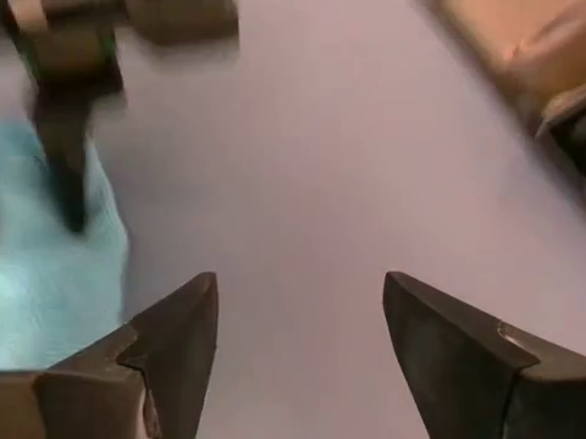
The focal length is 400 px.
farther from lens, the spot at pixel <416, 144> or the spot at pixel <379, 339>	The spot at pixel <416, 144>.
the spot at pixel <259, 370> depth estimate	17.8 cm.
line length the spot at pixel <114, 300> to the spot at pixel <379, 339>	12.7 cm.
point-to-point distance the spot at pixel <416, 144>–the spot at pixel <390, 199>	4.1 cm.
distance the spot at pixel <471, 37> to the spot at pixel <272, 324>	23.5 cm.
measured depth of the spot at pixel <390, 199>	22.2 cm.
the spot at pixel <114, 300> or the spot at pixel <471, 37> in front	The spot at pixel <114, 300>.
